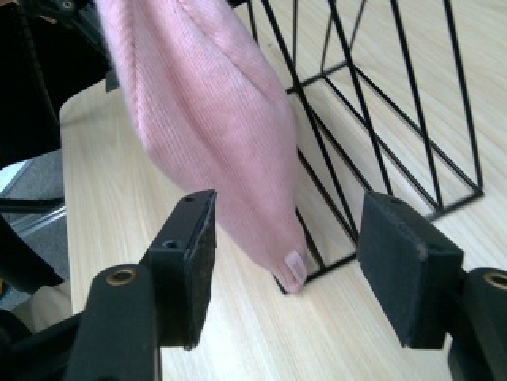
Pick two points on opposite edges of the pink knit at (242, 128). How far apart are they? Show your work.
Actual size ≈ 7.2 cm
Edges: (154, 161), (291, 111)
Apparent size = √((291 − 154)² + (161 − 111)²) = 146 px
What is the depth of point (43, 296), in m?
0.435
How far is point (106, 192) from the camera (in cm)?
36.1
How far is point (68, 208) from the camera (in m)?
0.366
